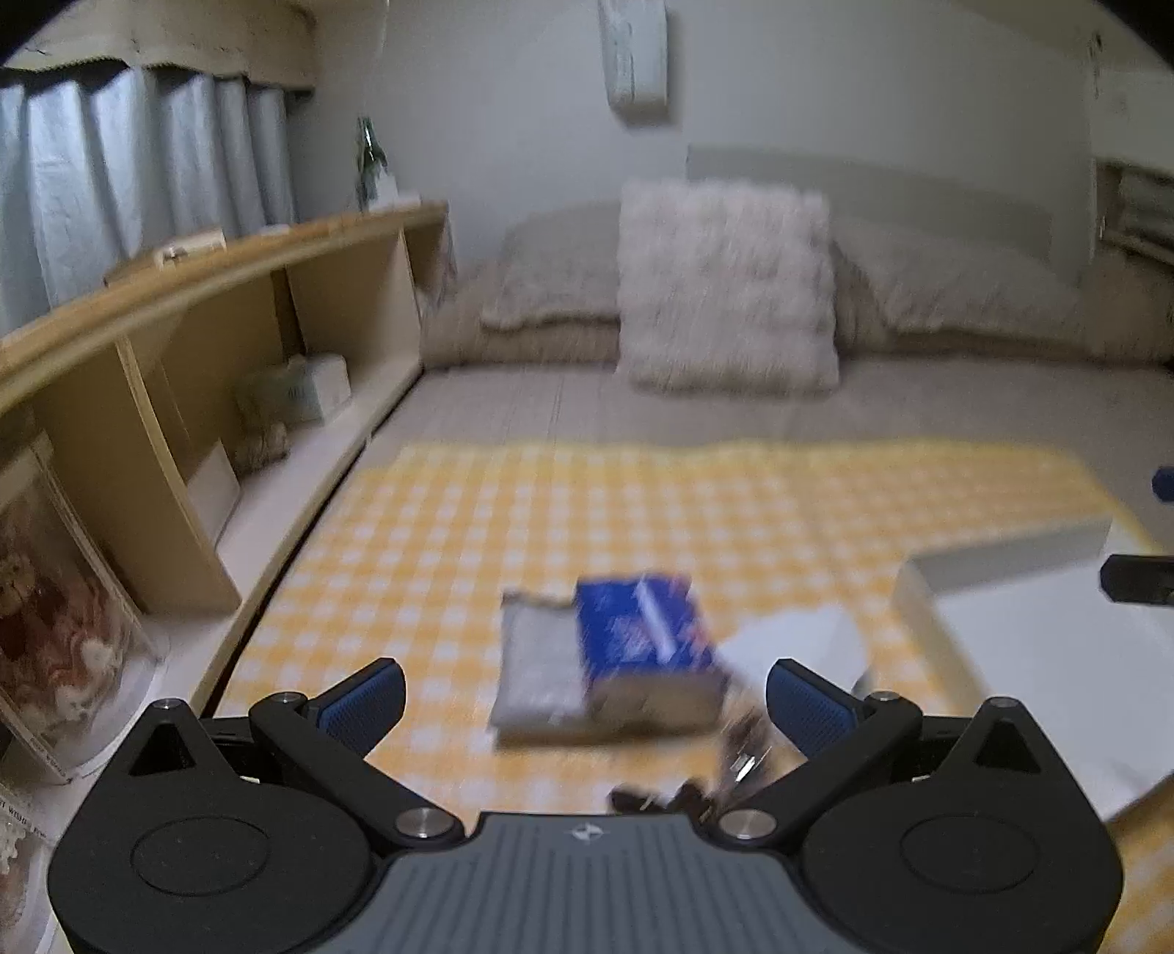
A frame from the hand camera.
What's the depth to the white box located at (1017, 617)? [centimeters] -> 36.9cm
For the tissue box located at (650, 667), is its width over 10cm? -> No
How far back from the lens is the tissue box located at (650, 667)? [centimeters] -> 30.2cm
